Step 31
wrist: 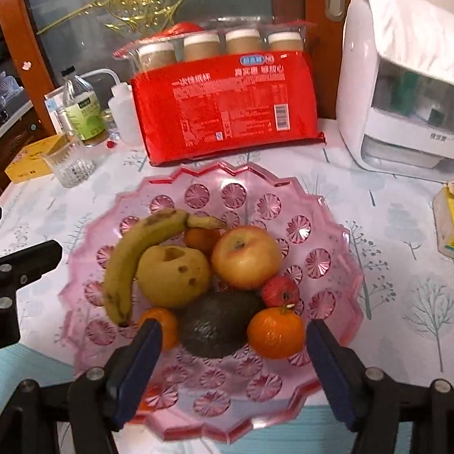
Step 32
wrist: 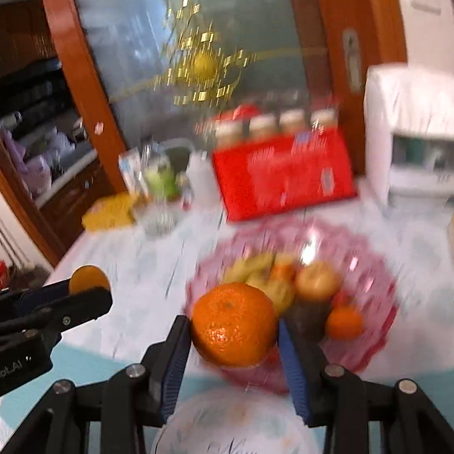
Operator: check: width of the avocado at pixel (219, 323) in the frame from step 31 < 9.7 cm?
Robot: Yes.
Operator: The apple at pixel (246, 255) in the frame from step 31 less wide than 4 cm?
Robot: No.
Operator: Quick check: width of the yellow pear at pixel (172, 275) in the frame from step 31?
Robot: I'd say 7 cm.
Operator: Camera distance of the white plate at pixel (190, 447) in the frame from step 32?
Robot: Looks like 24 cm.
